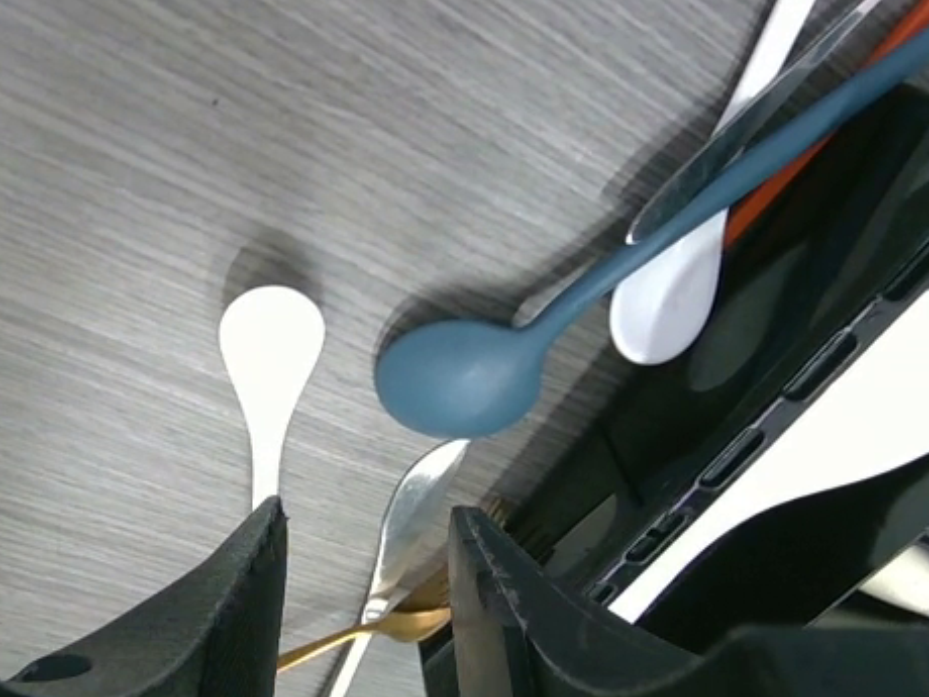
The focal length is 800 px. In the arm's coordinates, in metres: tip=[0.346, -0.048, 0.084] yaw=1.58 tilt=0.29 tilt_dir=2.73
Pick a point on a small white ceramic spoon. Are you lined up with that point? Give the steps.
Small white ceramic spoon: pixel (271, 330)
Going straight down, the gripper lands at: (343, 333)
Gap right in the picture ≈ -0.018 m
Gap up in the picture ≈ 0.008 m
Picture right, in the arm's axes = (cos(yaw), sin(yaw)) = (cos(1.58), sin(1.58)) = (-0.009, 1.000)
Picture up, in the arm's axes = (-sin(yaw), cos(yaw)) = (-1.000, -0.009)
Move = gap right × picture right + gap up × picture up = -0.018 × (-0.009, 1.000) + 0.008 × (-1.000, -0.009) = (-0.008, -0.018) m
Goal = tip + move = (0.346, -0.048) + (-0.008, -0.018) = (0.338, -0.066) m
Length of the move = √((-0.008)² + (-0.018)²) = 0.01970 m
Lined up (within 0.02 m)? 0.01970 < 0.02, so yes
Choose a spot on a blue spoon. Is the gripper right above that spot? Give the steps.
Blue spoon: pixel (459, 376)
Going straight down, the gripper lands at: (343, 333)
Gap right in the picture ≈ 0.028 m
Gap up in the picture ≈ -0.006 m
Picture right, in the arm's axes = (cos(yaw), sin(yaw)) = (cos(1.58), sin(1.58)) = (-0.009, 1.000)
Picture up, in the arm's axes = (-sin(yaw), cos(yaw)) = (-1.000, -0.009)
Move = gap right × picture right + gap up × picture up = 0.028 × (-0.009, 1.000) + (-0.006) × (-1.000, -0.009) = (0.006, 0.028) m
Goal = tip + move = (0.346, -0.048) + (0.006, 0.028) = (0.352, -0.020) m
Length of the move = √(0.006² + 0.028²) = 0.029 m
Lined up (within 0.02 m)? 0.029 ≥ 0.02, so no
